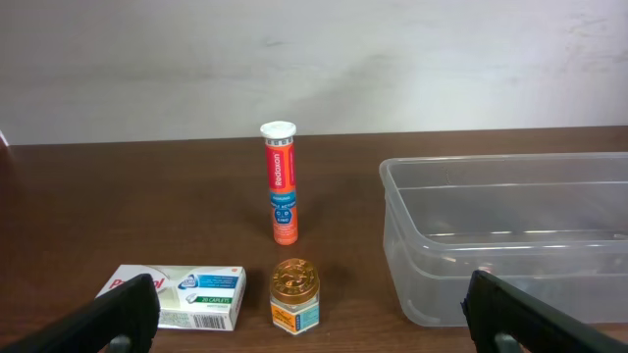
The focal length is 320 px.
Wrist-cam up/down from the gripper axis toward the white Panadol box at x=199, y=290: Down
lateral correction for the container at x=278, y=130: Left
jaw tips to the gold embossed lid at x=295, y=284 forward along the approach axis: 0.113 m
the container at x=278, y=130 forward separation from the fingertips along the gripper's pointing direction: 0.208 m
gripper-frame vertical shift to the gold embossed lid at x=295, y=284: Down by 0.110 m
